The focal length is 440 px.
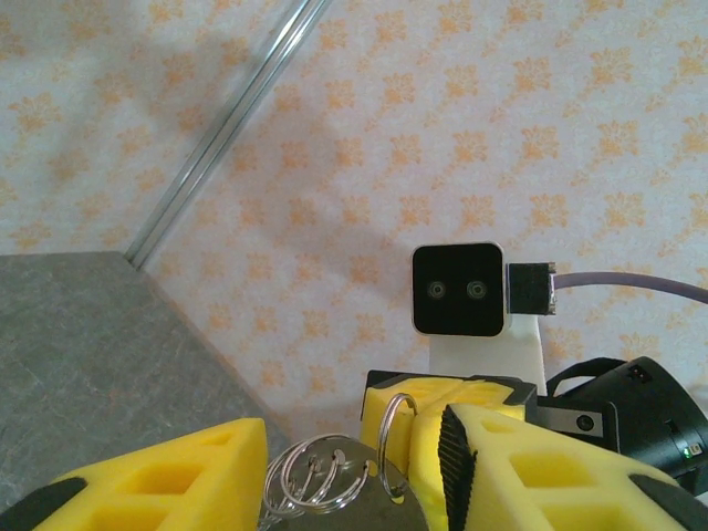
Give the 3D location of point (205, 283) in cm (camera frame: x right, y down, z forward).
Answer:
(-26.3, 3.2, 79.6)

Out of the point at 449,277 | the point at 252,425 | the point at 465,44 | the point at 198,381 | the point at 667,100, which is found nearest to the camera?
the point at 252,425

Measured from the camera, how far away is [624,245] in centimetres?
57.3

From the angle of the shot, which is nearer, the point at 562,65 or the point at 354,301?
the point at 562,65

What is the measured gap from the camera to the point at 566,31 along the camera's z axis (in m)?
0.578

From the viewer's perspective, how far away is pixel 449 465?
8.6cm

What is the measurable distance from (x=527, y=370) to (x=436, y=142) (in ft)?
1.688

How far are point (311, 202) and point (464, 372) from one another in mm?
554

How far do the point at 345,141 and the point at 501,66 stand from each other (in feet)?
0.819

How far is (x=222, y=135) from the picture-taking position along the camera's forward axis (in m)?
0.739

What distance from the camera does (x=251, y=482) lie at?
0.265ft

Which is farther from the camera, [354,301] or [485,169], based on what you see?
[354,301]

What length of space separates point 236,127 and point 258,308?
312mm

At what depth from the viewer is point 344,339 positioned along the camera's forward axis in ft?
2.342

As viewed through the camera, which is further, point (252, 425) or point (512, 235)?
point (512, 235)

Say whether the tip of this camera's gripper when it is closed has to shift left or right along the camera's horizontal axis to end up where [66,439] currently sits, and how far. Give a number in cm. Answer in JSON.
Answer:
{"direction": "left", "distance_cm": 30.6}

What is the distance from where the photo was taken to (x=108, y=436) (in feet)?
1.645

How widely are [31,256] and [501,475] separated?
2.485ft

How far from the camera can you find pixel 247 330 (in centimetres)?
77.3

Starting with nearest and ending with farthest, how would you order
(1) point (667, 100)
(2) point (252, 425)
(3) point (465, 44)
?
(2) point (252, 425)
(1) point (667, 100)
(3) point (465, 44)

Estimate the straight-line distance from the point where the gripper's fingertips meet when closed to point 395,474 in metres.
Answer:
0.022

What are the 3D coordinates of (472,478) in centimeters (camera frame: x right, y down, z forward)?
(2.1, 3.5, 7.1)

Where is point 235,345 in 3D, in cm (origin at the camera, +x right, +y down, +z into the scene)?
(-20.4, 14.3, 78.3)

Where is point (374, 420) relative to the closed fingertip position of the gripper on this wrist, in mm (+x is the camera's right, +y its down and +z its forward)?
(6, 10, 33)

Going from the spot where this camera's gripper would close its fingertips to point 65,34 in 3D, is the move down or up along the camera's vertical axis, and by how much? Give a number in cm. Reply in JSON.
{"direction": "up", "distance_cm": 28.7}

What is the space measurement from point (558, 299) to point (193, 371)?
1.816 ft

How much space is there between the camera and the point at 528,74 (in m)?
0.598
